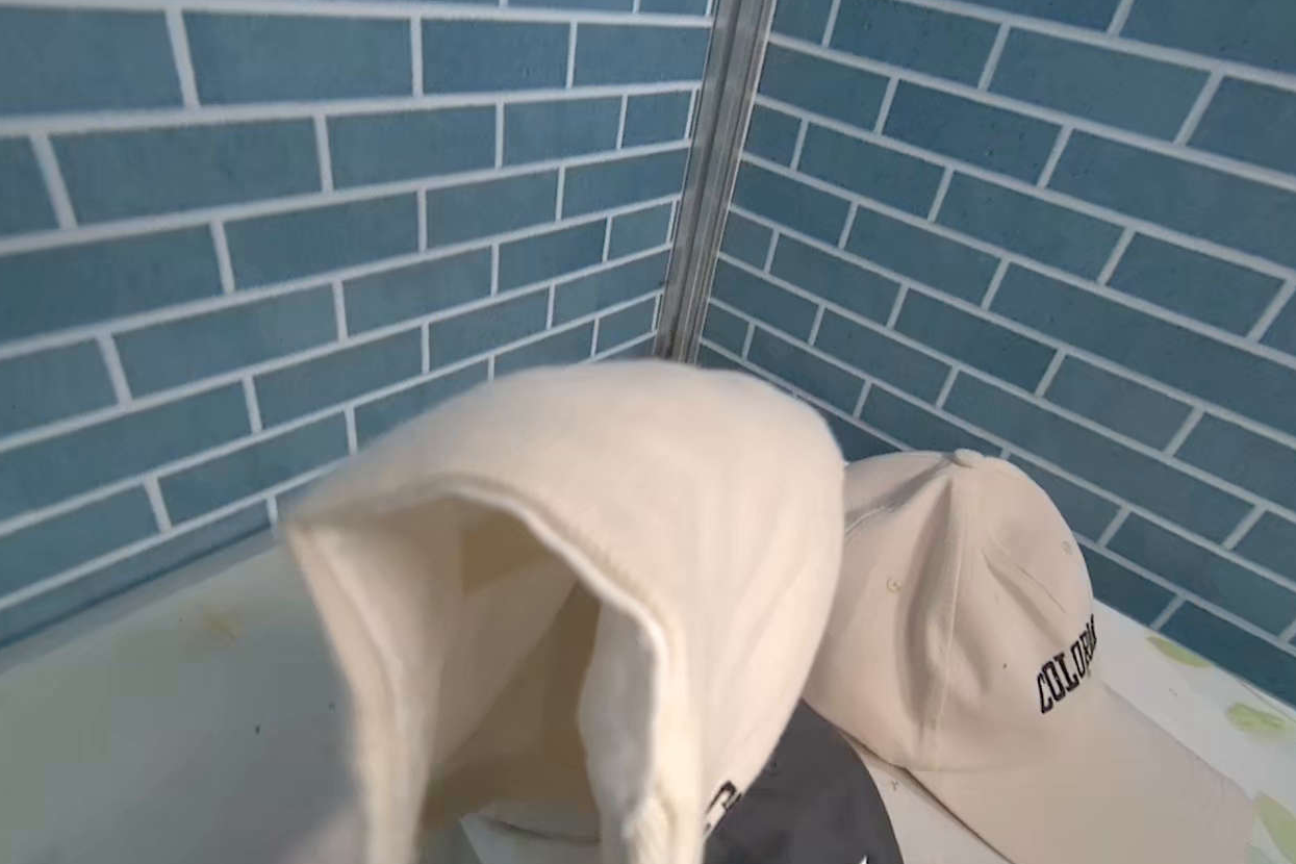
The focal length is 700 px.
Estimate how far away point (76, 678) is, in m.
0.338
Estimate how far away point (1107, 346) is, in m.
0.501
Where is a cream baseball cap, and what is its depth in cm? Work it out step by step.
Location: (953, 677)
Edges: (935, 798), (1093, 604)
Span in pixels = √((1093 − 935)² + (798 − 604)²) = 250 px
True span ≈ 13.2 cm
Depth = focal length × true span / span in pixels = 700 × 13.2 / 250 = 37.0 cm
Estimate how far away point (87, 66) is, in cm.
28.4
